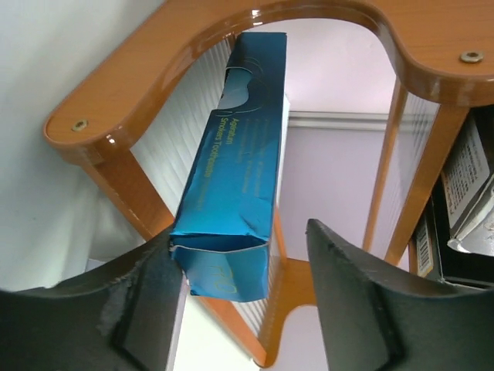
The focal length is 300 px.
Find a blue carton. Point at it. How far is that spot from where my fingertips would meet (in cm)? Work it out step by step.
Where the fingertips would meet: pixel (245, 223), depth: about 14.9 cm
Blue carton: pixel (220, 236), depth: about 10.7 cm
Ahead = object depth - fingertip depth = 10.7 - 14.9 = -4.2 cm
Right of the fingertips: about -0.9 cm
Down from the fingertips: about -0.1 cm
Distance = sqrt(ahead^2 + right^2 + down^2) = sqrt((-4.2)^2 + (-0.9)^2 + (-0.1)^2) = 4.3 cm
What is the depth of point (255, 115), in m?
0.15
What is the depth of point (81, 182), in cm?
14.2
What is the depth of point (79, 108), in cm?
12.0
